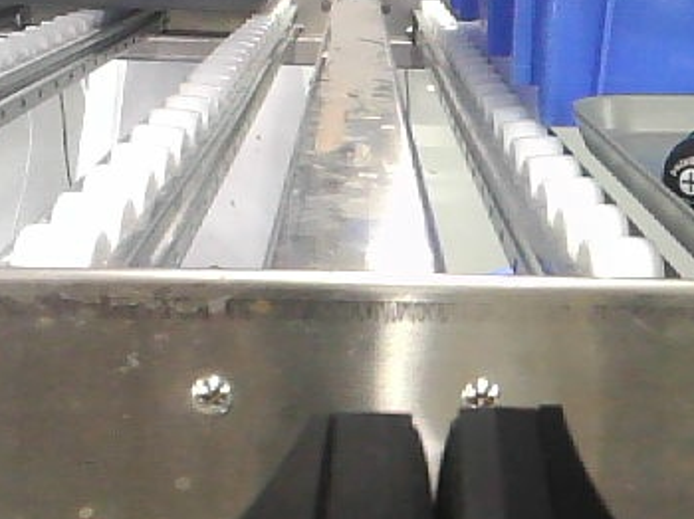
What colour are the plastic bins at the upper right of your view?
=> Blue
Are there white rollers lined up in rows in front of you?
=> Yes, there are.
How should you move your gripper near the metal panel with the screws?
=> Approach it slowly and avoid knocking your fingers against the hard metal.
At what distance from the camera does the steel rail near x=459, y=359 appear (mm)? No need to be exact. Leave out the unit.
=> 202
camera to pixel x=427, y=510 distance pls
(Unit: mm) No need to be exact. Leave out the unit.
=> 91
